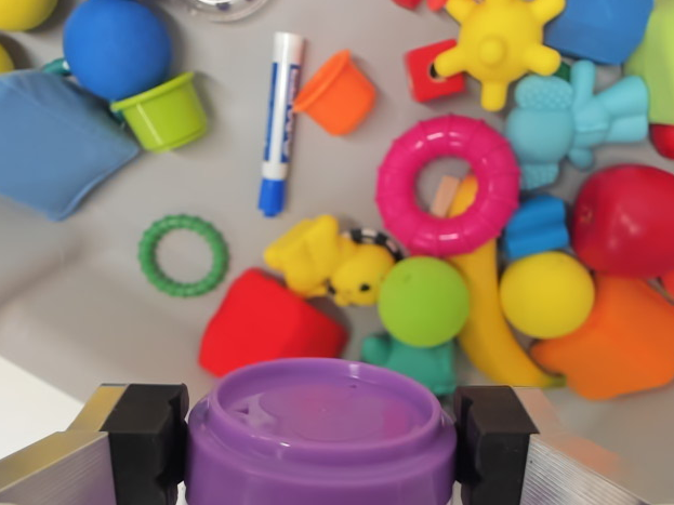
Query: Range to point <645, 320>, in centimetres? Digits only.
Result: 38.7
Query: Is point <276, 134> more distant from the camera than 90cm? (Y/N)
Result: N
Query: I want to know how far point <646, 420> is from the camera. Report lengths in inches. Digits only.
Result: 16.1
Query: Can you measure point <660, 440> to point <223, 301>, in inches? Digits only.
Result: 13.1
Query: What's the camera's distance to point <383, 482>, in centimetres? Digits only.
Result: 9.2
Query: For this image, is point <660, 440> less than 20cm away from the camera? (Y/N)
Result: N
